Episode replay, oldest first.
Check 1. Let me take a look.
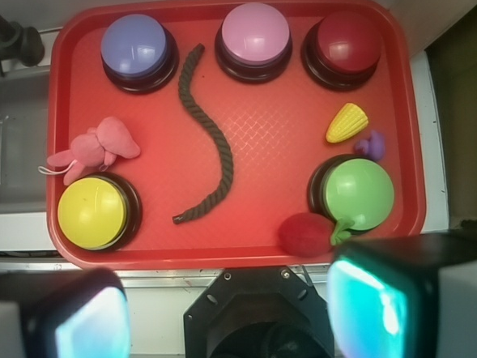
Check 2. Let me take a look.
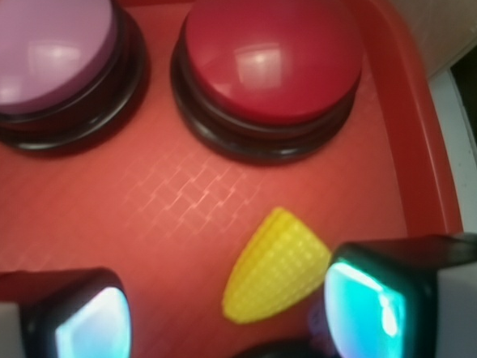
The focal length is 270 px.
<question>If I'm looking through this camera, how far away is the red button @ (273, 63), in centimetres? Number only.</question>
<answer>10.0</answer>
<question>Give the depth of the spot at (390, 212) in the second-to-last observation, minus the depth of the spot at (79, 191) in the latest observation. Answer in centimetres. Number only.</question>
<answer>15.7</answer>
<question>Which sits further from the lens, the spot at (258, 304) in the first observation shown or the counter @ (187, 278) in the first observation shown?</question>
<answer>counter @ (187, 278) in the first observation shown</answer>
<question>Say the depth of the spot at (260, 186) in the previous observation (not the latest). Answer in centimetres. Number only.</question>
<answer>29.6</answer>
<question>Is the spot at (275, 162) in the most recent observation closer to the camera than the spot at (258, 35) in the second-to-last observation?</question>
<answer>Yes.</answer>
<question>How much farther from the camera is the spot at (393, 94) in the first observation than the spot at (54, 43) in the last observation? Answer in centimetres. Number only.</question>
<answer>21.5</answer>
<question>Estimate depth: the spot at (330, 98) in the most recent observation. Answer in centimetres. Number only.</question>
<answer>10.3</answer>
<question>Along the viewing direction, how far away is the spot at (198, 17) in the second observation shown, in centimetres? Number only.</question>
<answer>10.2</answer>
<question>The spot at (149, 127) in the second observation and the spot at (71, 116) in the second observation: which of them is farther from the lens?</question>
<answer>spot at (149, 127) in the second observation</answer>
